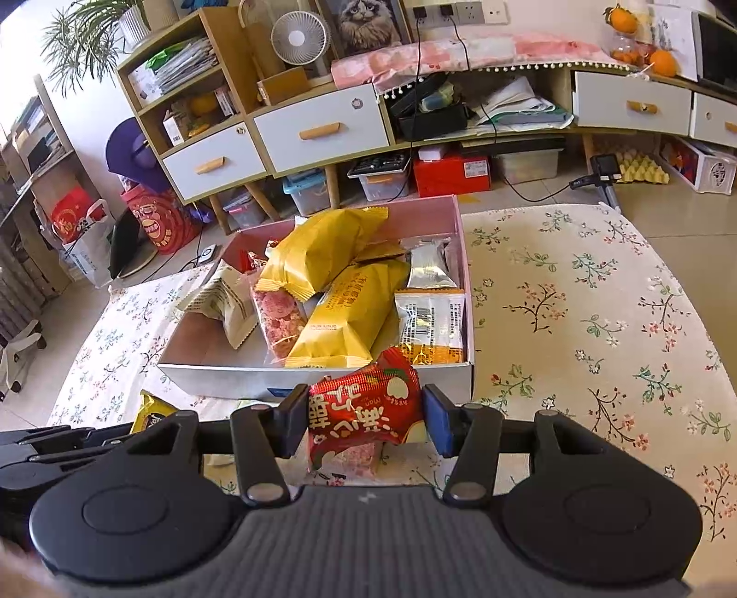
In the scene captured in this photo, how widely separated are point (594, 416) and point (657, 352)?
0.081 metres

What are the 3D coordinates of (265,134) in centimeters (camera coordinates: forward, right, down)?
(88.9, -29.8, -53.0)

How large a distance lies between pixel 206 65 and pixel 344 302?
0.952 metres

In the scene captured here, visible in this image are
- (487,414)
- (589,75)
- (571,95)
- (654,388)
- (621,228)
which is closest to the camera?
(487,414)

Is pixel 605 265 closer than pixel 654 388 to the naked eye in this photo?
No

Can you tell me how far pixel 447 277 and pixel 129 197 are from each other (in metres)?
1.411

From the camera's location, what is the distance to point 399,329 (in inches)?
10.04

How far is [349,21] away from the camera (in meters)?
0.802

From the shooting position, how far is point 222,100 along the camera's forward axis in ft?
3.033

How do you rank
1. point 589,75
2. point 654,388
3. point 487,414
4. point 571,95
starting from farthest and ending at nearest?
point 571,95
point 589,75
point 654,388
point 487,414

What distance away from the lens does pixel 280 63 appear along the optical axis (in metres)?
0.834

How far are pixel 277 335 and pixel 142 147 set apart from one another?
1185mm

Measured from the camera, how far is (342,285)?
25.8 cm

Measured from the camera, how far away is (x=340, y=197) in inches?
43.15

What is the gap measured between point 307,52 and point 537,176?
2.645 ft

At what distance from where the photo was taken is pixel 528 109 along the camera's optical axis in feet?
2.444

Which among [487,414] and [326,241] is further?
[326,241]

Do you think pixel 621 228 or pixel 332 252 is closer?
pixel 332 252

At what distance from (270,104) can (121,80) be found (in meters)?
0.574

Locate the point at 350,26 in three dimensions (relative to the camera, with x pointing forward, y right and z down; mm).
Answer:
(815, -48, -921)

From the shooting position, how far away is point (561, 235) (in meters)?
0.300

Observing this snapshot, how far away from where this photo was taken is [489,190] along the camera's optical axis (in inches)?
37.62

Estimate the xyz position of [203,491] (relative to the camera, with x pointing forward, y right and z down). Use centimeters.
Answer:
(5.2, -3.0, 3.3)
